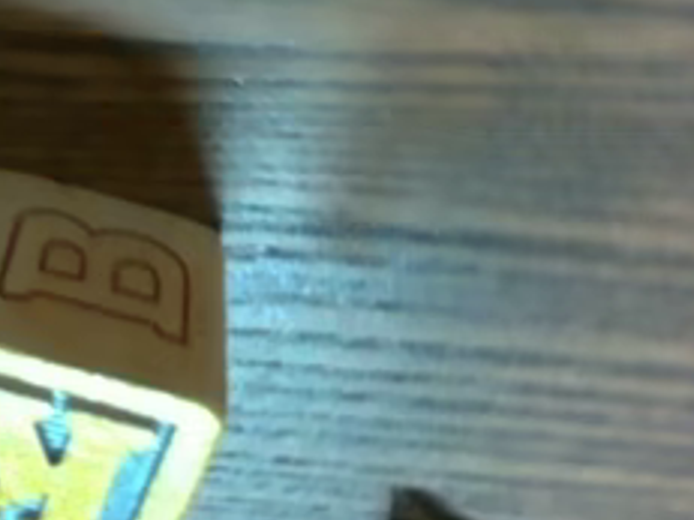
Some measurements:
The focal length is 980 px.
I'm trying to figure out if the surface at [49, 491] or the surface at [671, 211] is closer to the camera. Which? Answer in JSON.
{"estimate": "surface at [49, 491]"}
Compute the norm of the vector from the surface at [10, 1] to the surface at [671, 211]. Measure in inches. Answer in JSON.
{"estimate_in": 3.0}
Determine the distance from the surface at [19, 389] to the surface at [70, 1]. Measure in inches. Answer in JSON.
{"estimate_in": 1.6}
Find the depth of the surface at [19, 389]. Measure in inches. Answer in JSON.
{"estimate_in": 3.4}
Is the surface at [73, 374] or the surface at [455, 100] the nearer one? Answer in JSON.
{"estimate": "surface at [73, 374]"}
